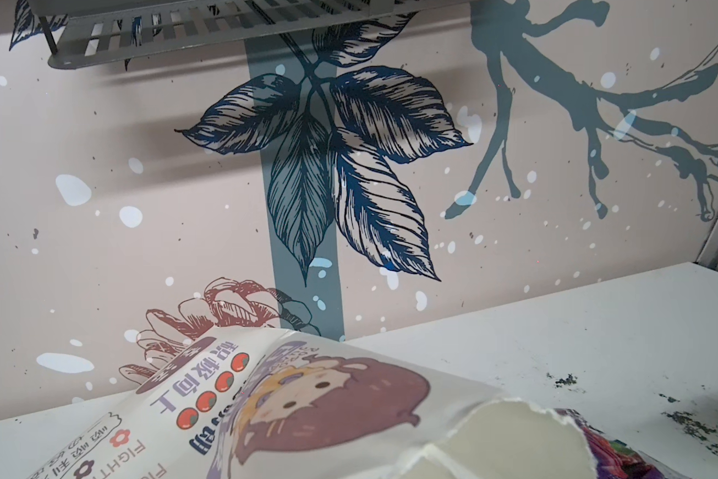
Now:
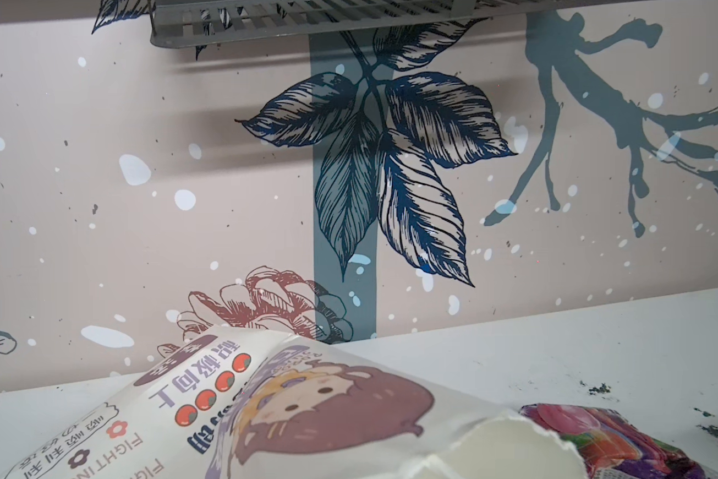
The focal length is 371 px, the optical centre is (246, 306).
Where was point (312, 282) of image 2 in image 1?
[273, 290]
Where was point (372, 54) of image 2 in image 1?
[312, 51]
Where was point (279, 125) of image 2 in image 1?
[222, 132]
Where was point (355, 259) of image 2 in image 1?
[316, 263]
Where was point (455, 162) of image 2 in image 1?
[410, 156]
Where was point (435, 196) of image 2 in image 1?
[392, 193]
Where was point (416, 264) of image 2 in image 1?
[379, 263]
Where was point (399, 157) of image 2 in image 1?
[351, 155]
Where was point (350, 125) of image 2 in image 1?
[296, 126]
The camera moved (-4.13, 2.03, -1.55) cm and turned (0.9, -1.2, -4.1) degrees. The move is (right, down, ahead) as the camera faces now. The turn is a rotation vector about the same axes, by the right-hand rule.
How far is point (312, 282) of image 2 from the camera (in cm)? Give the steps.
Match in image 1: (273, 290)
Lens distortion: small
Without the rotation = (273, 290) rotated by (-0.9, 1.2, 4.1) degrees = (282, 298)
Shift in x = 282 - 312 = -30 px
Pixels from centre = 282 - 246 = 36 px
Depth = (focal length × move right - pixels from centre × move ahead) / shift = (371 × (-4.13) - 36 × (-1.55)) / (-30) = (-1532.23 - (-55.8)) / (-30) = -1476.43 / (-30) = 49.2 cm
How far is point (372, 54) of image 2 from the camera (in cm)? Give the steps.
Match in image 1: (312, 51)
Lens distortion: small, but non-square pixels can throw off triangulation
Depth by eye ≈ 38.6 cm
